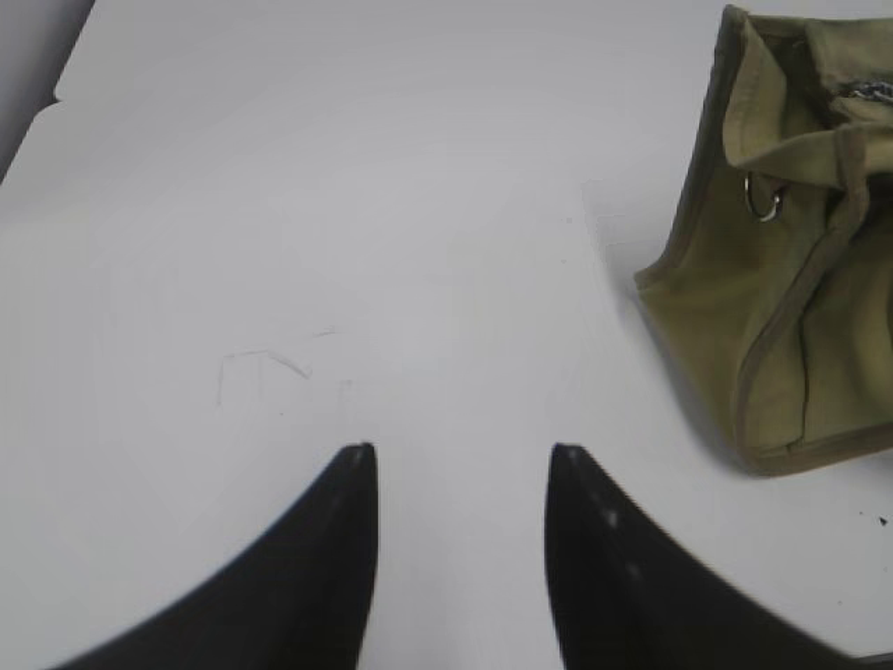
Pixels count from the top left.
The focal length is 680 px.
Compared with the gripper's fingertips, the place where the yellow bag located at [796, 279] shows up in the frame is higher.
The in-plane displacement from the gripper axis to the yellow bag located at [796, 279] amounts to 150 millimeters right and 20 millimeters down.
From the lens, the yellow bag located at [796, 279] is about 305 millimeters away.
